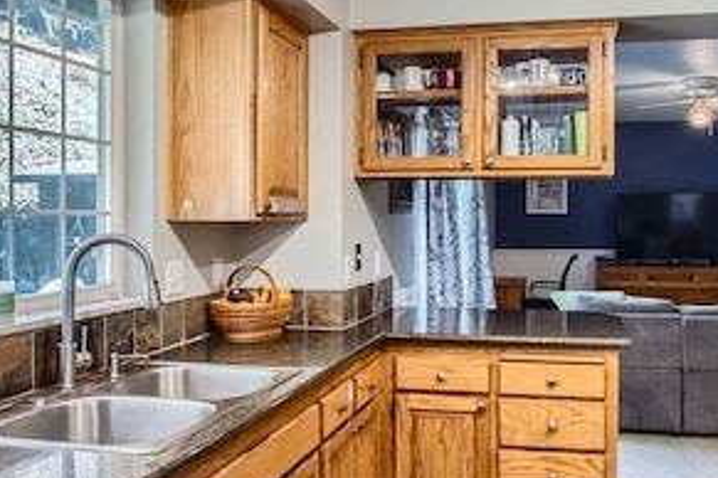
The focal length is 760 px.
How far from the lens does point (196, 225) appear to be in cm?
283

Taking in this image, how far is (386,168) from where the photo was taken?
10.4 ft

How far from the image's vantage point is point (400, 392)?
2.84m

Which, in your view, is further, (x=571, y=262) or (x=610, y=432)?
(x=571, y=262)

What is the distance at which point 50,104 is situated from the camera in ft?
7.64

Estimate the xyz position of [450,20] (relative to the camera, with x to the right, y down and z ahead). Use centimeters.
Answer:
(38, -88, 302)

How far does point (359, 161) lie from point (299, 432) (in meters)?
1.44

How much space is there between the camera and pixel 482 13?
2.98m

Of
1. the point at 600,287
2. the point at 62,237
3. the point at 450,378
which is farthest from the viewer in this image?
the point at 600,287

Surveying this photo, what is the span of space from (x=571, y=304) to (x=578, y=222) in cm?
318

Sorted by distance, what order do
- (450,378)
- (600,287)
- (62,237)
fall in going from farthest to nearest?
(600,287), (450,378), (62,237)

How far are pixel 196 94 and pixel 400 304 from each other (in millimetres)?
1633

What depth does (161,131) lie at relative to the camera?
8.55 ft

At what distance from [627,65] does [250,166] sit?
3.35 m

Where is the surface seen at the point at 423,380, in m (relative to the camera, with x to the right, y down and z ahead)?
(0.25, 0.53, 2.82)

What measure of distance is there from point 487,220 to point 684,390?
3251 millimetres

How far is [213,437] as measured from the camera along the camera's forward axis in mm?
1554

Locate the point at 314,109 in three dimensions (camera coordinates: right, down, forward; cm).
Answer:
(-17, -53, 310)

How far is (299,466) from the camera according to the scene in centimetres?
202

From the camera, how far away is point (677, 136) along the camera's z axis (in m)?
7.49

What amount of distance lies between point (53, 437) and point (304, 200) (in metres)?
1.40

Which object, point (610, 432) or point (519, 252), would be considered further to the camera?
point (519, 252)

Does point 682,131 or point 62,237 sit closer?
point 62,237
